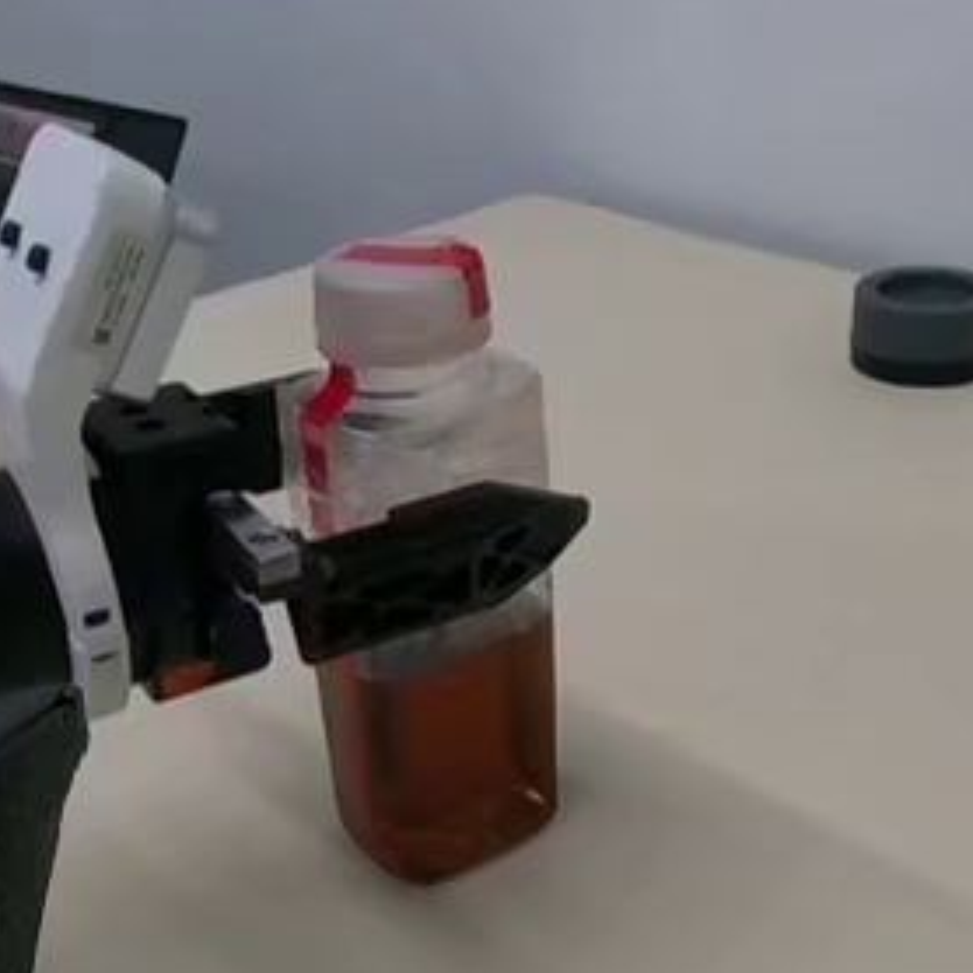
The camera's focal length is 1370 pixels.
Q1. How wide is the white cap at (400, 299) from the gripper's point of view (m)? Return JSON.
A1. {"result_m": 0.036}

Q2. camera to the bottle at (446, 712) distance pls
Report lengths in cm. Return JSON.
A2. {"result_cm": 33.1}

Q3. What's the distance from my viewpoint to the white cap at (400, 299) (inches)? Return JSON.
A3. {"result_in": 11.1}

